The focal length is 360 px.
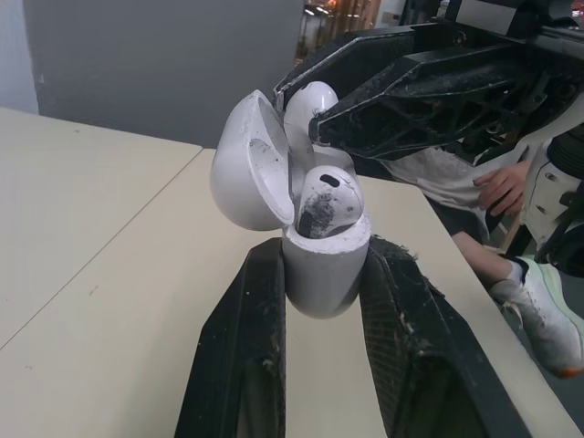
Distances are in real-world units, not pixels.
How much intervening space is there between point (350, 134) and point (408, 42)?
56 mm

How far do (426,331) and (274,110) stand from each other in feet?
0.209

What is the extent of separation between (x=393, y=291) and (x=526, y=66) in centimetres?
9.6

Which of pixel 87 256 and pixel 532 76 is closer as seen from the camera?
pixel 532 76

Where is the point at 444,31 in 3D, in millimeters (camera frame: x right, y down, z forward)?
(54, -68, 128)

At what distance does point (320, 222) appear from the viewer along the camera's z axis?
0.252 ft

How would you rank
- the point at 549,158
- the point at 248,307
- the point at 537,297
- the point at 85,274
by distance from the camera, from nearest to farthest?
the point at 248,307 < the point at 549,158 < the point at 85,274 < the point at 537,297

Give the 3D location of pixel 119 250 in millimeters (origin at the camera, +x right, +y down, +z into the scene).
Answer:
(-165, 30, 336)

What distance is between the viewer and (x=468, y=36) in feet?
0.409

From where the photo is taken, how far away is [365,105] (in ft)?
0.309

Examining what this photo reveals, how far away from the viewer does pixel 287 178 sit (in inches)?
3.33

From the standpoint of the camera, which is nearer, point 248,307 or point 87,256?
point 248,307

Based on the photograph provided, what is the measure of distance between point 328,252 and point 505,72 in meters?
0.088

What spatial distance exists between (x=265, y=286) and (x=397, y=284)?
1.01 inches

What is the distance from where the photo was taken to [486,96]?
0.112 metres

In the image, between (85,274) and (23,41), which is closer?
(85,274)

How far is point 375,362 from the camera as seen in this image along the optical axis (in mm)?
75

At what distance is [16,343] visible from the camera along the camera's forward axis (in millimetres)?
231

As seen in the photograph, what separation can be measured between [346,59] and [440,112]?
3.4cm

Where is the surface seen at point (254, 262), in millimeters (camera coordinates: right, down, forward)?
(-9, 9, 77)

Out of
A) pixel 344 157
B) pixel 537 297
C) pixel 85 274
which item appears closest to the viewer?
pixel 344 157

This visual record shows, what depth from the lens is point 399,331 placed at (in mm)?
63

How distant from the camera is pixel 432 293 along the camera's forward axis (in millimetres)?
70
